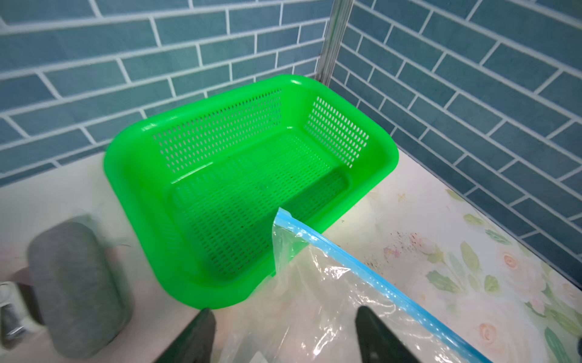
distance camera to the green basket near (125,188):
229 millimetres
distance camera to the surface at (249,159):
383 millimetres
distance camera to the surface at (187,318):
243 millimetres
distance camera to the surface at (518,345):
294 millimetres
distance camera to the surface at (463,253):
357 millimetres
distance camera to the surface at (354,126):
362 millimetres
